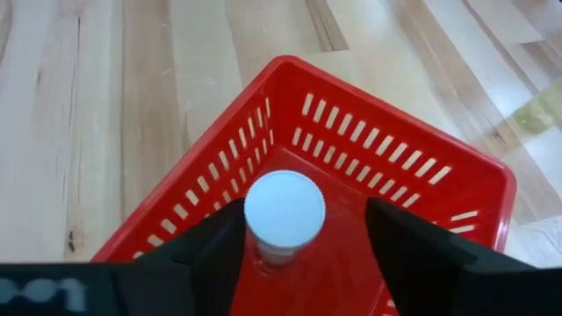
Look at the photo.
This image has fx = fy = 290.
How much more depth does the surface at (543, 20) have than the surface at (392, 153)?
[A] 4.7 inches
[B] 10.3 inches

A

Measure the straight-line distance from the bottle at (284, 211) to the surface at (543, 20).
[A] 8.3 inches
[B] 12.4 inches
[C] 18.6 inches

B

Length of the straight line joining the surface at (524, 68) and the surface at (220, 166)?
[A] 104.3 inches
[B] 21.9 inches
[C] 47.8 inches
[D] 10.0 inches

D

